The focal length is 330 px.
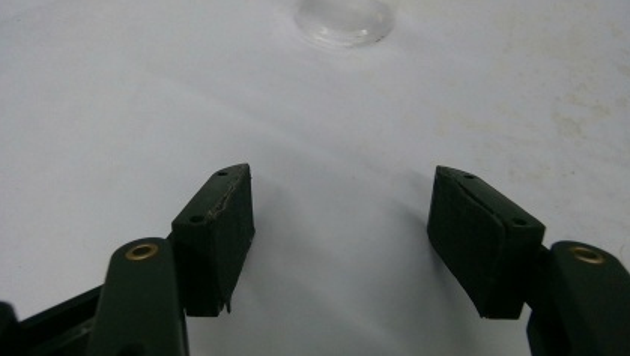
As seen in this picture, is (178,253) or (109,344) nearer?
(109,344)

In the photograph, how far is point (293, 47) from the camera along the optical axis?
5.95 inches

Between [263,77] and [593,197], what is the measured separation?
134 millimetres

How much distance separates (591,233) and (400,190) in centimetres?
6.4

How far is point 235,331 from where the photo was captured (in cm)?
9.2

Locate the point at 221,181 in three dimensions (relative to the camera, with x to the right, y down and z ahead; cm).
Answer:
(-2.3, 0.1, 8.2)

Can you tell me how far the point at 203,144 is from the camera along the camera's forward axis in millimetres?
123

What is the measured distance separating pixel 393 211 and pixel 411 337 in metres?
0.04

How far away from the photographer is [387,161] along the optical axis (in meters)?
0.12

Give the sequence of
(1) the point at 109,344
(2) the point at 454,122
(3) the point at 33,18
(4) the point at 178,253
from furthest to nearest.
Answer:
(3) the point at 33,18, (2) the point at 454,122, (4) the point at 178,253, (1) the point at 109,344

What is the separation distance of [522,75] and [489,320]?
0.358ft

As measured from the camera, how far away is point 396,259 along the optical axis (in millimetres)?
103

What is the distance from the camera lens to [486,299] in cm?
6.9

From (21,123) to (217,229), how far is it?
0.12m

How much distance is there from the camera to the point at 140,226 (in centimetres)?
10.7

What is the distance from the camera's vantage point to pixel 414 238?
10.7 cm

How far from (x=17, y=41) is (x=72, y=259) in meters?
0.12

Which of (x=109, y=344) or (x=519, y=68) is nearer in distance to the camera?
(x=109, y=344)

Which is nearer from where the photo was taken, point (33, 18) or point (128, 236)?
point (128, 236)

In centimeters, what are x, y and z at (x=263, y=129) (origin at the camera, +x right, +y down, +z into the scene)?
(-2.0, -1.9, 12.7)

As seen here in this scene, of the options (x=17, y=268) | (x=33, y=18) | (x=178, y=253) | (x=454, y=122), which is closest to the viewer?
(x=178, y=253)

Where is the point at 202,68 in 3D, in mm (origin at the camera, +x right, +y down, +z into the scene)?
(-49, -48, 143)

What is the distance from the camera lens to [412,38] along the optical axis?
0.511 ft
